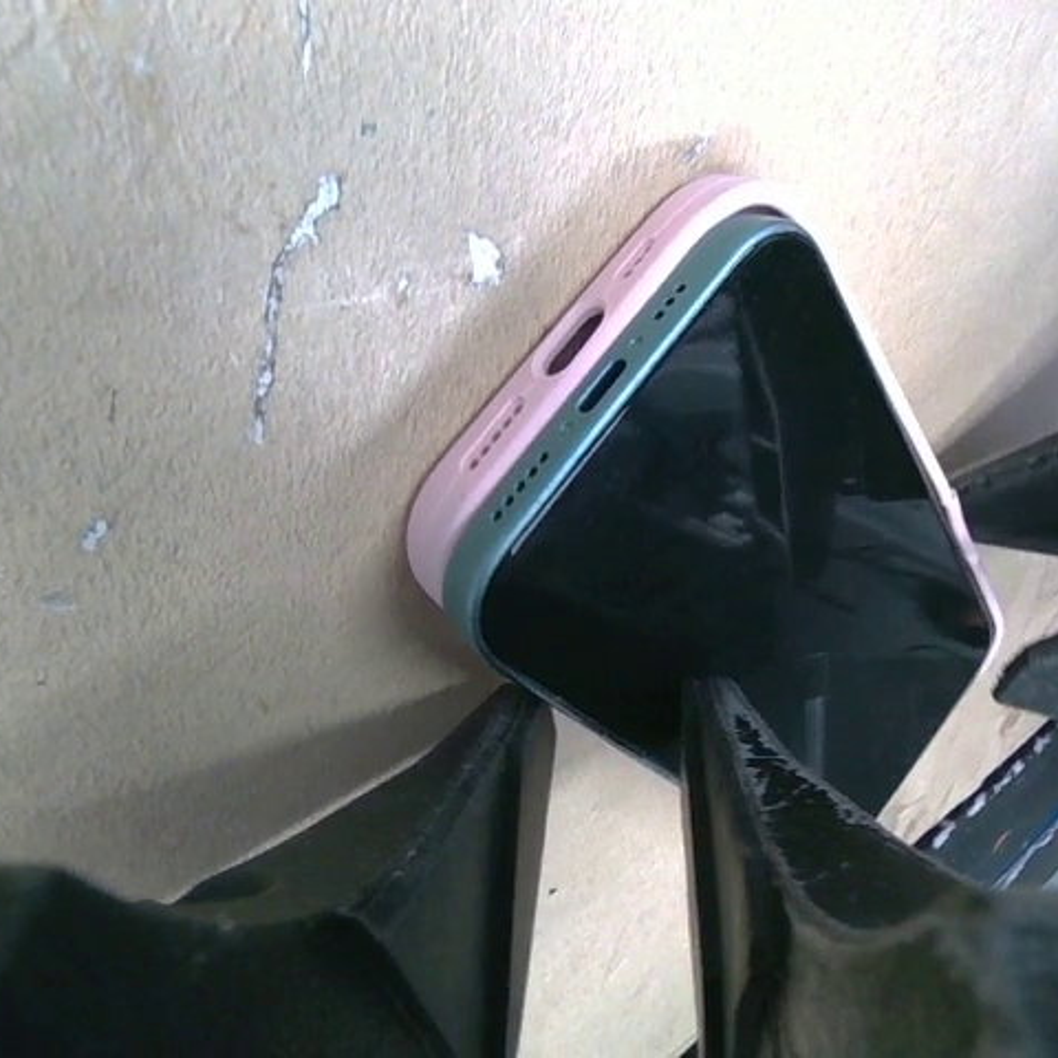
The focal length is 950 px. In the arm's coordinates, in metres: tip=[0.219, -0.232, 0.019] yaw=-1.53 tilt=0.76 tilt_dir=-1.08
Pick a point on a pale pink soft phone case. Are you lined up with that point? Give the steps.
Pale pink soft phone case: at (470, 472)
Where the gripper would land, going straight down: (619, 698)
Error right in the image: about -0.017 m
Error up in the image: about 0.042 m
Image right, in the arm's axes = (cos(yaw), sin(yaw)) = (cos(-1.53), sin(-1.53)) = (0.041, -0.999)
Image up, in the arm's axes = (-sin(yaw), cos(yaw)) = (0.999, 0.041)
Move = error right * image right + error up * image up = -0.017 * (0.041, -0.999) + 0.042 * (0.999, 0.041) = (0.041, 0.019) m
New position = tip + move = (0.219, -0.232) + (0.041, 0.019) = (0.260, -0.213) m
Length of the move = sqrt(0.041^2 + 0.019^2) = 0.045 m
Lined up (within 0.02 m)? 0.045 >= 0.02, so no
